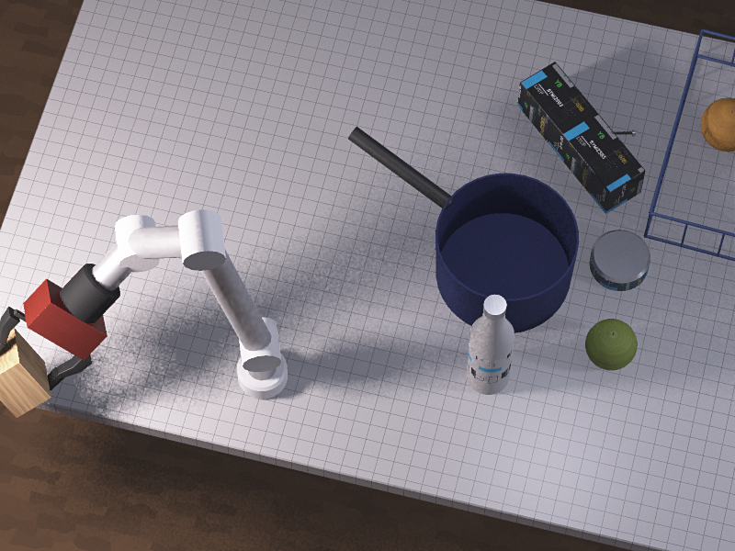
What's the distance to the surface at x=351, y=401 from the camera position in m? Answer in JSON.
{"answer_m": 3.39}
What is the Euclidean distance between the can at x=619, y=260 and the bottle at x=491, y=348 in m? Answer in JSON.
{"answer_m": 0.29}
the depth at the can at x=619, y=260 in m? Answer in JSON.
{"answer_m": 3.45}
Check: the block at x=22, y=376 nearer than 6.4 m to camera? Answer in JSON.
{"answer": true}
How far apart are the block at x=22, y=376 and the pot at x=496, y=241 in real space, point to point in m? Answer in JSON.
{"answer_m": 0.72}
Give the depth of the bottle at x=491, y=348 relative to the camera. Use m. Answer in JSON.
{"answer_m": 3.26}
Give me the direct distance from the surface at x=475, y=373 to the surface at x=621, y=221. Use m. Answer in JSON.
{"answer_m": 0.35}
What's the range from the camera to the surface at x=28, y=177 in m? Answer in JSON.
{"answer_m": 3.55}
